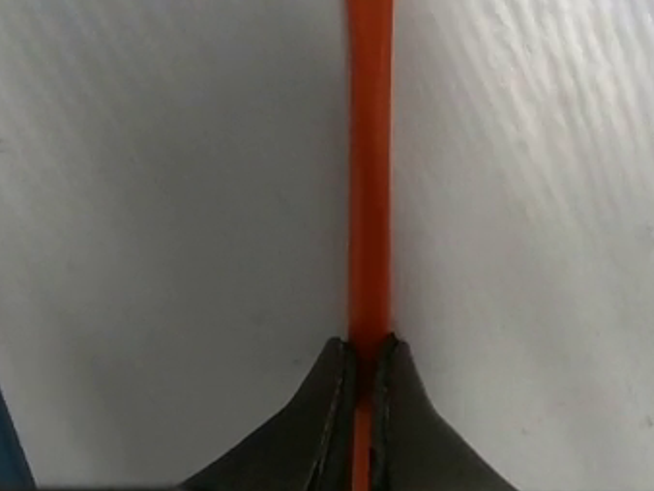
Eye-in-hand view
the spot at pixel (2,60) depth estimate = 135mm.
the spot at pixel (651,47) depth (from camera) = 128mm.
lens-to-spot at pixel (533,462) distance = 157mm.
